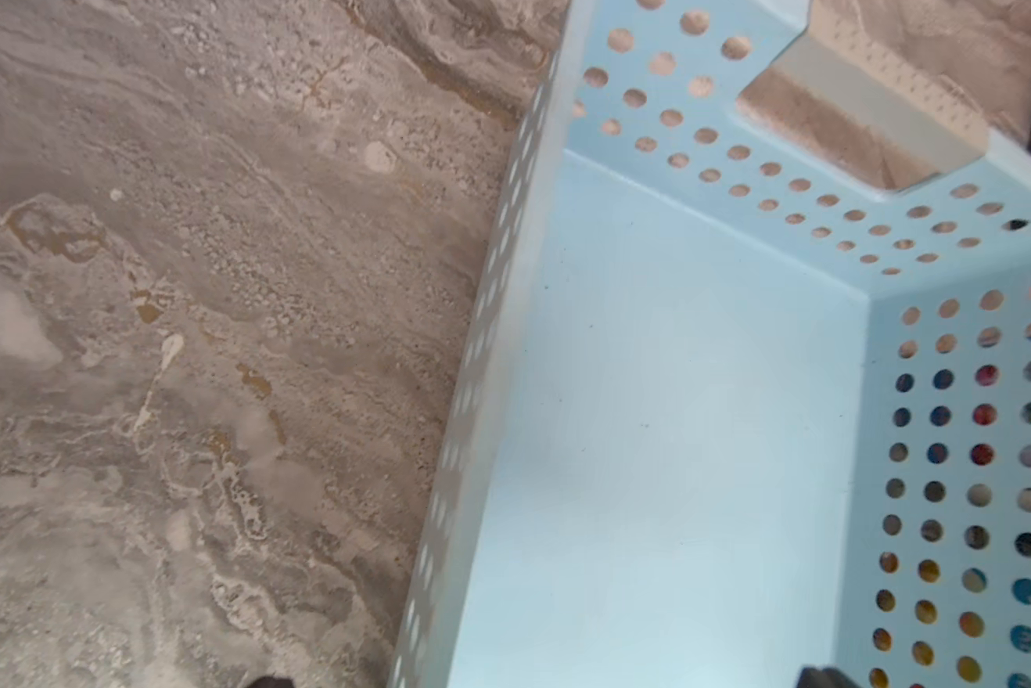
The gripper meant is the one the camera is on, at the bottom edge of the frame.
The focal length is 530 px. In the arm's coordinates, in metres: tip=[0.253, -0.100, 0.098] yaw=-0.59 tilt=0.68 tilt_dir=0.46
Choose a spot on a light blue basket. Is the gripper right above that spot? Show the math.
Light blue basket: pixel (687, 480)
Going straight down, the gripper lands at: (451, 578)
Error right in the picture ≈ 0.093 m
Error up in the picture ≈ 0.027 m
Picture right, in the arm's axes = (cos(yaw), sin(yaw)) = (cos(-0.59), sin(-0.59)) = (0.831, -0.556)
Picture up, in the arm's axes = (-sin(yaw), cos(yaw)) = (0.556, 0.831)
Move = error right × picture right + error up × picture up = 0.093 × (0.831, -0.556) + 0.027 × (0.556, 0.831) = (0.092, -0.029) m
Goal = tip + move = (0.253, -0.100) + (0.092, -0.029) = (0.345, -0.129) m
Distance to move = √(0.092² + (-0.029)²) = 0.096 m
Lined up (within 0.02 m)? 0.096 ≥ 0.02, so no
